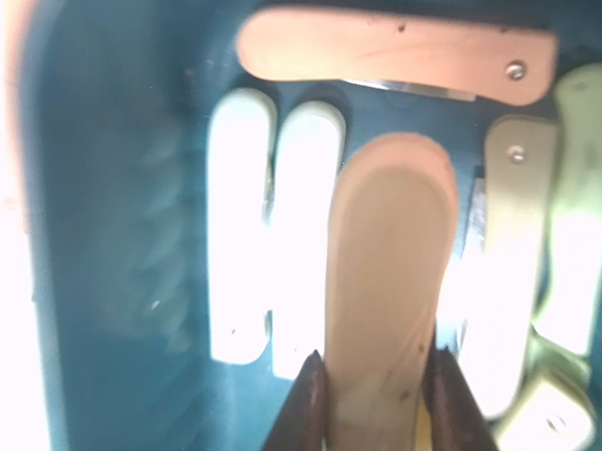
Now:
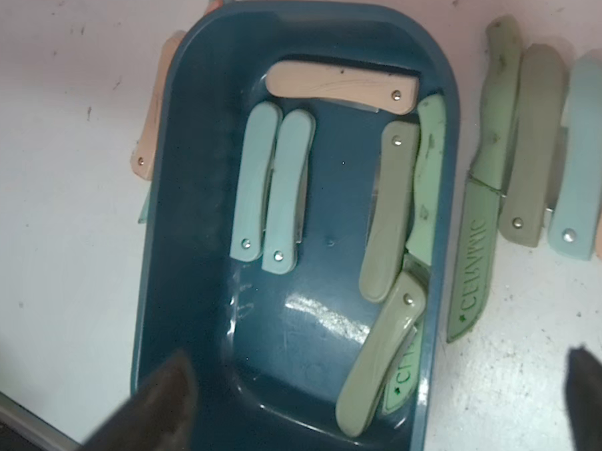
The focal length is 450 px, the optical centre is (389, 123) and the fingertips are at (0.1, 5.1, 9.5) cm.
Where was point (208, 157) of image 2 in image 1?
[146, 213]
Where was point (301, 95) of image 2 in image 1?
[315, 76]
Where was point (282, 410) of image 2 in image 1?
out of view
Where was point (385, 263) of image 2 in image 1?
[504, 361]
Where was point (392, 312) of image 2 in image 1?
[523, 438]
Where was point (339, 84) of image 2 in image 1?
[394, 54]
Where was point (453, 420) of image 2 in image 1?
out of view
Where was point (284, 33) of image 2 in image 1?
out of view
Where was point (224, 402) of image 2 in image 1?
out of view
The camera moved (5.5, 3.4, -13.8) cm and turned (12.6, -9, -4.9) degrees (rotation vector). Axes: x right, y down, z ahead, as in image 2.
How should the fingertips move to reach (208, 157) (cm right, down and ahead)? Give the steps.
Same point in image 1: (146, 213)
Lens distortion: small
Corrected for the turn = (146, 213) rotated by (-12.6, 9, 4.9) degrees = (208, 293)
Disparity in y = 293 - 157 = 136 px
Pixels from centre = 293 - 123 = 170 px
Depth = (focal length * move down - pixels from centre * move ahead) / disparity = (450 * 3.4 - 170 * (-13.8)) / 136 = (1530 - (-2346)) / 136 = 3876 / 136 = 28.5 cm
Right of the camera = (x - centre x) * depth / focal length = (208 - 389) * 28.5 / 450 = -11.5 cm
Down from the camera = (y - centre y) * depth / focal length = (157 - 123) * 28.5 / 450 = 2.2 cm
Offset = (right, down, depth) - fingertips = (-11.5, 2.2, 28.5) - (0.1, 5.1, 9.5) = (-11.6, -2.9, 19.0) cm
Would the fingertips close on that exact spot? no
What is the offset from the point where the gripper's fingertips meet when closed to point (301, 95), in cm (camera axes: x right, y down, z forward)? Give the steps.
Same point in image 1: (315, 76)
Lens distortion: small
Corrected for the turn = (315, 76) rotated by (-12.6, 9, 4.9) degrees = (387, 172)
Disparity in x = 387 - 301 = 86 px
Pixels from centre = 387 - 389 = -2 px
Depth = (focal length * move right - pixels from centre * move ahead) / disparity = (450 * 5.5 - (-2) * (-13.8)) / 86 = (2475 - 27.6) / 86 = 2447.4 / 86 = 28.5 cm
Right of the camera ≈ -5.6 cm
Down from the camera ≈ -1.6 cm
Offset = (right, down, depth) - fingertips = (-5.6, -1.6, 28.5) - (0.1, 5.1, 9.5) = (-5.7, -6.7, 19.0) cm
Would the fingertips close on that exact spot? no
